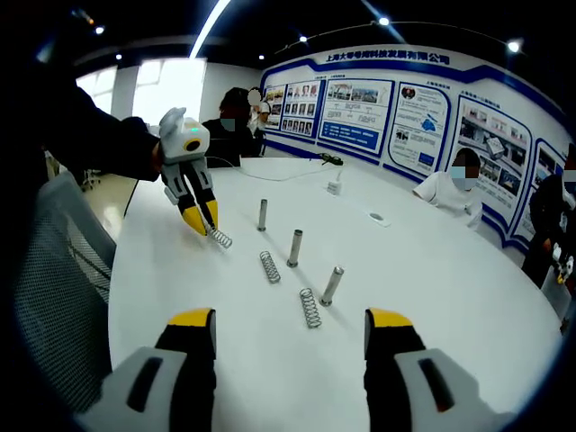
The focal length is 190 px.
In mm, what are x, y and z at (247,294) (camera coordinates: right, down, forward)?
(-53, 87, 213)

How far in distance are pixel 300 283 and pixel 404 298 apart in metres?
0.16

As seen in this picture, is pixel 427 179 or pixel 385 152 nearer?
pixel 427 179

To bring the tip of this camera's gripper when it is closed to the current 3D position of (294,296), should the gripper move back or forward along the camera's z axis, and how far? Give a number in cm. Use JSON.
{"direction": "forward", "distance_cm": 9.8}

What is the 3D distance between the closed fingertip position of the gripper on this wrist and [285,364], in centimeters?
7.5

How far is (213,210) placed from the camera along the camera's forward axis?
0.28 metres

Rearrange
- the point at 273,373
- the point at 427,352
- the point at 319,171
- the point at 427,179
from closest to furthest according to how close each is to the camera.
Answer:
1. the point at 427,352
2. the point at 273,373
3. the point at 319,171
4. the point at 427,179

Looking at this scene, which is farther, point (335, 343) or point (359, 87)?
point (359, 87)

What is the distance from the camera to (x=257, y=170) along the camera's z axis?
71.5 centimetres

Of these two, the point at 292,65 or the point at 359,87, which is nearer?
the point at 359,87

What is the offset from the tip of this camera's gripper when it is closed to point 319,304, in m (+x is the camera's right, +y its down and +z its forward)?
(0.031, 0.039, 0.091)

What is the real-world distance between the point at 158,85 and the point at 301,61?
10.360 ft

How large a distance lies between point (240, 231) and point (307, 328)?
0.21 m

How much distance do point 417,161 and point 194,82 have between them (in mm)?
4629

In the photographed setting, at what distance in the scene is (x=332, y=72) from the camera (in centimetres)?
223.3

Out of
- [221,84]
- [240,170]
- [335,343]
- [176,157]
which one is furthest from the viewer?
[221,84]

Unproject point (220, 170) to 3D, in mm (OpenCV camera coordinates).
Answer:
(-265, -195, 655)

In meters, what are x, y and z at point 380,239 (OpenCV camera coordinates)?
(0.194, 0.037, 0.379)

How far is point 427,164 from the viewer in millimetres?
1584

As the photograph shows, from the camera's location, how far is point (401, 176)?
189.5 cm

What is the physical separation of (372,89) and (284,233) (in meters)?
2.53

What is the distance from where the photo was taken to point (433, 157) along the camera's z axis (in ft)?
4.94

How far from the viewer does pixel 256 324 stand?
179 mm

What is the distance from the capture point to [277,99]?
3.46 metres

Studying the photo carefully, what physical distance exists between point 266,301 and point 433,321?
24.4 cm

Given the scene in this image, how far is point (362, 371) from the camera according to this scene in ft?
0.45

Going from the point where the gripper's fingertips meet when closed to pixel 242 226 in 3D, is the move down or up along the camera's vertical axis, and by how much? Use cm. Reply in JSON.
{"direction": "up", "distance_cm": 5.5}
